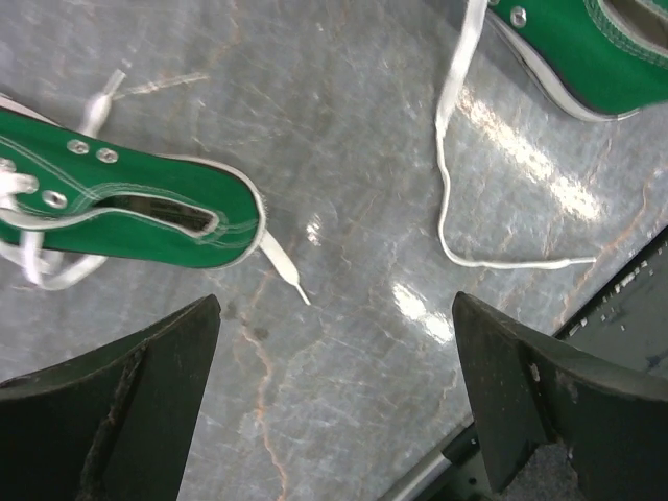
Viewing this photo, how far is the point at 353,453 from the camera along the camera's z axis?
12.47 inches

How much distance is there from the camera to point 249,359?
29.9cm

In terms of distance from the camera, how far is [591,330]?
0.936 feet

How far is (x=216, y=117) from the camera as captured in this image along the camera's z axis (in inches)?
10.22

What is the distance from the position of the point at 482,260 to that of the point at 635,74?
0.13 meters

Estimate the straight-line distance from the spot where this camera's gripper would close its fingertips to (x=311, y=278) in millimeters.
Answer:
135

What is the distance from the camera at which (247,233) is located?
23.2 cm

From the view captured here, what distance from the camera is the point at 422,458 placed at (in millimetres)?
316

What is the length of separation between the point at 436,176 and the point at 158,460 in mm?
221

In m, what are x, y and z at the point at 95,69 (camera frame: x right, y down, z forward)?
(-0.154, -0.115, 0.255)

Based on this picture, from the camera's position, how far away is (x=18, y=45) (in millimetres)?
253

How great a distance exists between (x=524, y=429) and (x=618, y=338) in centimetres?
24.9

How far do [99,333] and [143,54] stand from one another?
19.6 centimetres

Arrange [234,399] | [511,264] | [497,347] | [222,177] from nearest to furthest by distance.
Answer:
[497,347] < [222,177] < [511,264] < [234,399]

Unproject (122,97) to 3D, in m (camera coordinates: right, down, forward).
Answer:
(-0.138, -0.098, 0.258)

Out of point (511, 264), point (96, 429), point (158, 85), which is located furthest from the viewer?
point (511, 264)

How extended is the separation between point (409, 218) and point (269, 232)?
0.09m

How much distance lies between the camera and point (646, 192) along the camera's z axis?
26.4 cm

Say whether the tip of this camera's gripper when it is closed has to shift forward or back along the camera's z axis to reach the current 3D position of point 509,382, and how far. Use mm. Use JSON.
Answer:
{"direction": "back", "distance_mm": 50}

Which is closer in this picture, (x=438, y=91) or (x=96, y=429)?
(x=96, y=429)

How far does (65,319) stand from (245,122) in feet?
0.65

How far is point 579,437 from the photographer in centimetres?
7.1

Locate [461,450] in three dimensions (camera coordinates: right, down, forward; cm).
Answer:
(9.3, 15.2, 31.2)

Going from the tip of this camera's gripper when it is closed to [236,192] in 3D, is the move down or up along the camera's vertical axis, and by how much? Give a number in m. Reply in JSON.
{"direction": "up", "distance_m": 0.052}

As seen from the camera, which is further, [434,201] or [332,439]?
[332,439]

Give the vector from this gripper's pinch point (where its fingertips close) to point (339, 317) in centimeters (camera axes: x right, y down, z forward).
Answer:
(0.1, 2.8, 14.0)
